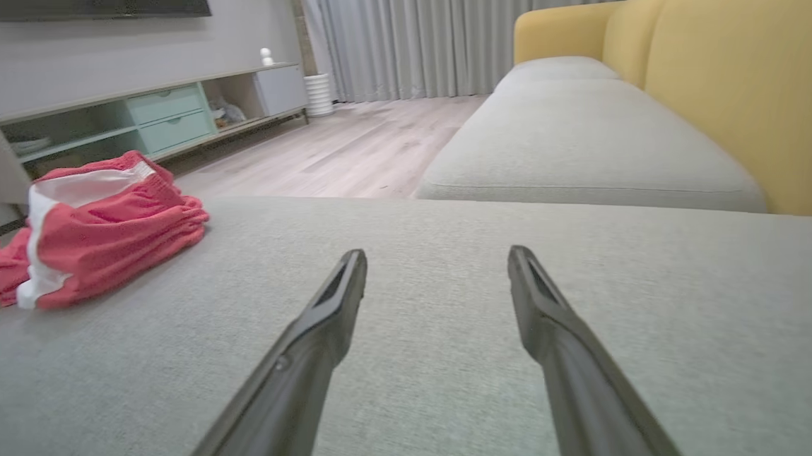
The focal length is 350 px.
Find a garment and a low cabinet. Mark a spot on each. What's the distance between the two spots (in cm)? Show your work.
Garment: pixel (99, 225), depth: about 30.9 cm
Low cabinet: pixel (155, 119), depth: about 185.7 cm
Offset across the image: about 134.2 cm
Depth offset = 185.7 - 30.9 = 154.8 cm
Total distance = sqrt(offset across the image^2 + depth offset^2) = sqrt(134.2^2 + 154.8^2) = 204.9 cm
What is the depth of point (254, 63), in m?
2.832
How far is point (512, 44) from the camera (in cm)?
331.1
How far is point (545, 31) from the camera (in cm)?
243.5
